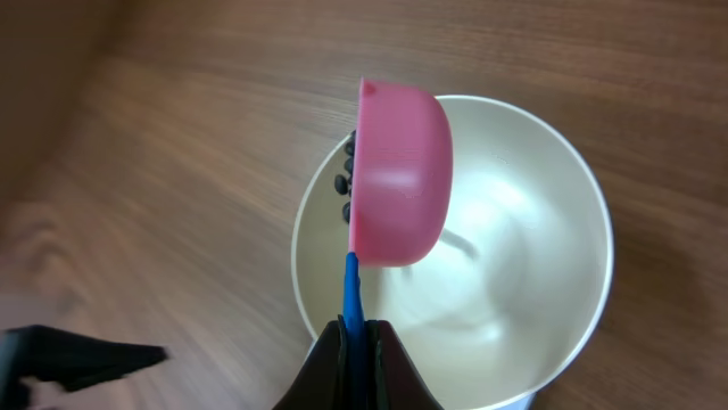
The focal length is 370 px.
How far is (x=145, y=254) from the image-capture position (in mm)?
463

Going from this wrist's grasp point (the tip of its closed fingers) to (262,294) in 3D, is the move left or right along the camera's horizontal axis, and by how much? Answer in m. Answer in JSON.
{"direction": "left", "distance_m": 0.096}

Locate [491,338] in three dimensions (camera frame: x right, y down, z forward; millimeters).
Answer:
(79, 81, 221)

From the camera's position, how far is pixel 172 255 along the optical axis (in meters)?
0.439

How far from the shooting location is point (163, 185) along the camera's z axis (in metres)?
0.483

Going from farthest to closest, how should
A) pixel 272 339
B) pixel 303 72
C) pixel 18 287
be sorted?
1. pixel 18 287
2. pixel 303 72
3. pixel 272 339

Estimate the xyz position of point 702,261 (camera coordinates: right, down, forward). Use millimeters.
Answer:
(207, 34, 220)

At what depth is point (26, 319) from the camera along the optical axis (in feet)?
1.820

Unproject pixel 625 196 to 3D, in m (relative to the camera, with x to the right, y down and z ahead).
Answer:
(0.179, -0.005, 0.247)

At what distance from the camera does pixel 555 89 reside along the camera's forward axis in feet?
0.937

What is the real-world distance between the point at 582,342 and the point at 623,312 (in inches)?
4.36

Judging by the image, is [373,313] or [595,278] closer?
[595,278]

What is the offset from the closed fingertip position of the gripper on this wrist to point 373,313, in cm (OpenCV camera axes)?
(1.0, 4.1, 16.0)

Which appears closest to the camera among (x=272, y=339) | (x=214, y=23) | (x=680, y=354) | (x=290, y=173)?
(x=680, y=354)

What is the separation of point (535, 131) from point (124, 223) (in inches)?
20.48

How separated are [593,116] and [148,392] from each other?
1.652 ft

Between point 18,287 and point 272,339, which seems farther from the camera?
point 18,287

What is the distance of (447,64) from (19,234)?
2.483 feet

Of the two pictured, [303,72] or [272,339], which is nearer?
[272,339]

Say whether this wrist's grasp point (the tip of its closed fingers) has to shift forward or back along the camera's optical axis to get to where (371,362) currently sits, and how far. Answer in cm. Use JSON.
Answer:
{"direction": "back", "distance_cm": 1.8}

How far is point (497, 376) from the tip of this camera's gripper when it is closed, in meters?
0.129

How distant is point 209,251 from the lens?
1.352ft

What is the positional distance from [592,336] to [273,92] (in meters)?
0.384

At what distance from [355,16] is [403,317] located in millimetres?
323

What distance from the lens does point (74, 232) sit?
21.80 inches

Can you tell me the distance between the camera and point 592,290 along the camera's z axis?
16.3 centimetres

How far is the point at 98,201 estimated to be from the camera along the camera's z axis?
546 millimetres
